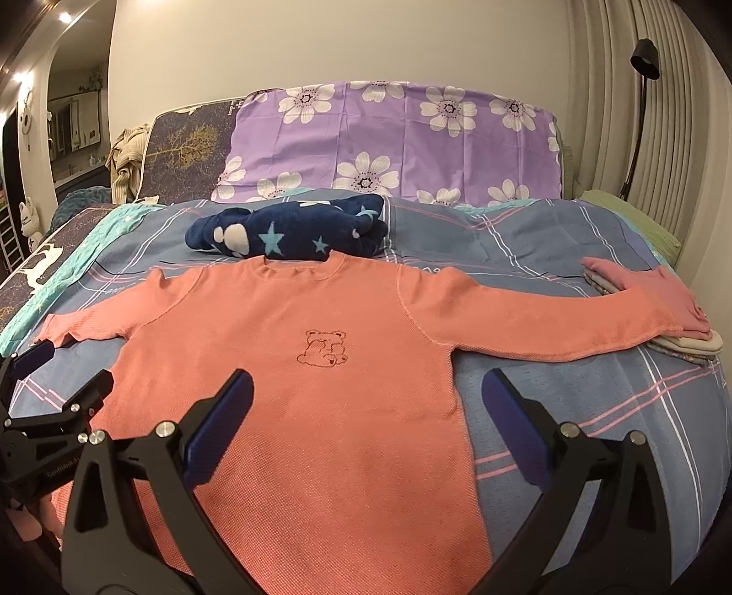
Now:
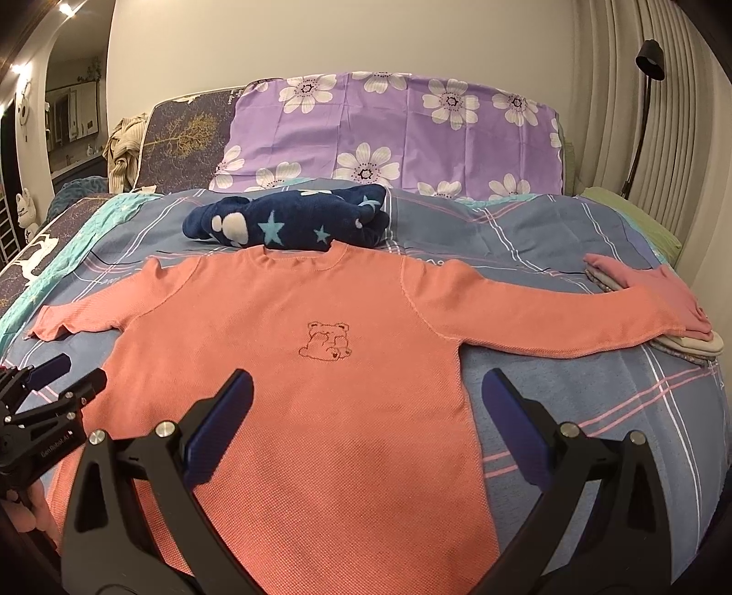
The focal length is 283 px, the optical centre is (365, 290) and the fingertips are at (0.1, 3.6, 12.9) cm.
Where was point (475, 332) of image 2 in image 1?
[468, 338]
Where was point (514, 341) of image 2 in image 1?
[507, 345]
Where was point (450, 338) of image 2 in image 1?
[443, 344]
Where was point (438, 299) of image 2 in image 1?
[433, 306]
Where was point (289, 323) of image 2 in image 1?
[288, 331]
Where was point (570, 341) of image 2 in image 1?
[563, 345]
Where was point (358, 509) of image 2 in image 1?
[351, 508]
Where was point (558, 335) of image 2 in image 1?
[552, 339]
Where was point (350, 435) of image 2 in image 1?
[344, 437]
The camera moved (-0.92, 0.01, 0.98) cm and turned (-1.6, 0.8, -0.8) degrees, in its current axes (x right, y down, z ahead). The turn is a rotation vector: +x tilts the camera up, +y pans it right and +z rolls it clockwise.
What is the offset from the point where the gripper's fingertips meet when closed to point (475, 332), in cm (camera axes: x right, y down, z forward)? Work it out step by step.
In image 1: (468, 338)
Lens distortion: too large to triangulate
Depth ≈ 27.2 cm
Right of the camera ≈ 11.2 cm
Down from the camera ≈ 4.3 cm
Offset = (right, down, depth) - fingertips = (11.2, 4.3, 27.2) - (0.1, 3.6, 12.9) = (11.1, 0.7, 14.3) cm
Between the fingers? no
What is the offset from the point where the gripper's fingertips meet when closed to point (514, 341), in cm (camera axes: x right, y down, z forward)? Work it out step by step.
In image 1: (507, 345)
Lens distortion: too large to triangulate
Depth ≈ 25.7 cm
Right of the camera ≈ 15.2 cm
Down from the camera ≈ 5.2 cm
Offset = (right, down, depth) - fingertips = (15.2, 5.2, 25.7) - (0.1, 3.6, 12.9) = (15.1, 1.6, 12.8) cm
Between the fingers? no
